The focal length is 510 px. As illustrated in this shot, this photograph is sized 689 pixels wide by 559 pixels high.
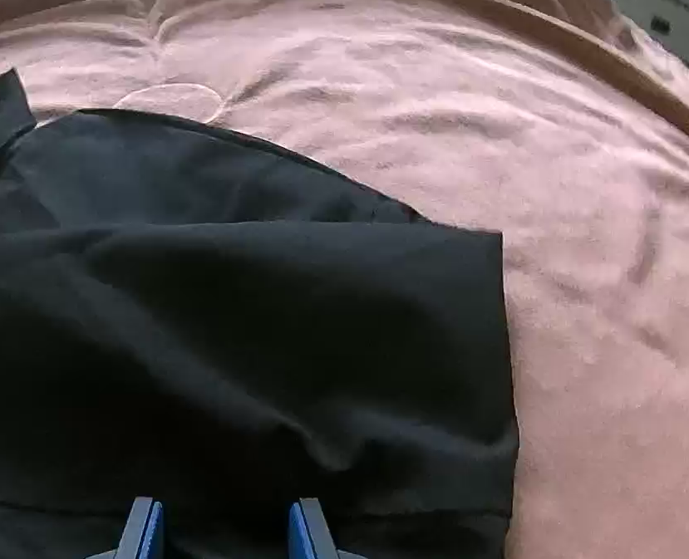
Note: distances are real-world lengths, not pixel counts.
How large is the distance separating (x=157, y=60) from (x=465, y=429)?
0.885 ft

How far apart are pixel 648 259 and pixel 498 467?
0.477 feet

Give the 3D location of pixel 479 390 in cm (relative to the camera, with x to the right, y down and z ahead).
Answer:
(4.0, 3.0, 14.4)

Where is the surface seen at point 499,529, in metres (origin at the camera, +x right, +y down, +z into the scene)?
(0.044, 0.062, 0.122)

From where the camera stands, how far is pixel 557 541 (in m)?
0.133

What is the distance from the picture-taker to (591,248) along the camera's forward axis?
0.687ft

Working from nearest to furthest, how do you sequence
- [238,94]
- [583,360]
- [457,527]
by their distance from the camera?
[457,527], [583,360], [238,94]

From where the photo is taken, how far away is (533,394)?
6.41 inches

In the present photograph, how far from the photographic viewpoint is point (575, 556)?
130 millimetres

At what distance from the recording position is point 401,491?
0.405ft

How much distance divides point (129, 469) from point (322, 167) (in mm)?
133

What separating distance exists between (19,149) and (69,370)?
0.135 m

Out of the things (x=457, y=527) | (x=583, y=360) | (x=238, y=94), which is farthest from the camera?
(x=238, y=94)

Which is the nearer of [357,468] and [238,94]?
[357,468]

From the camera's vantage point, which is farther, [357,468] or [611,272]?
[611,272]

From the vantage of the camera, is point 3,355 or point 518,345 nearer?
point 3,355

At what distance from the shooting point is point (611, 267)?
0.673 ft

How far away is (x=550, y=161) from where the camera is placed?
24.6 centimetres

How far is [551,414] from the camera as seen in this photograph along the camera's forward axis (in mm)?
159

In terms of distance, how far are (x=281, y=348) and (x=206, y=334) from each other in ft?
0.067

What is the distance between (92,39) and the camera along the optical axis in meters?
0.305

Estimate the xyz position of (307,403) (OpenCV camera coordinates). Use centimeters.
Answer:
(-0.9, 3.2, 13.1)

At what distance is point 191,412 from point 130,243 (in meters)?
0.054
